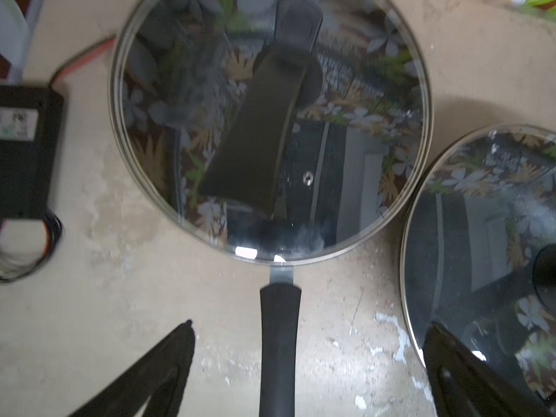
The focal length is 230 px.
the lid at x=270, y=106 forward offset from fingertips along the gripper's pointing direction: 0.10 metres
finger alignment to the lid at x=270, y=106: Left 0.03 metres and up 0.07 metres
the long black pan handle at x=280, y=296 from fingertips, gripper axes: Left 0.03 metres, down 0.07 metres and forward 0.09 metres
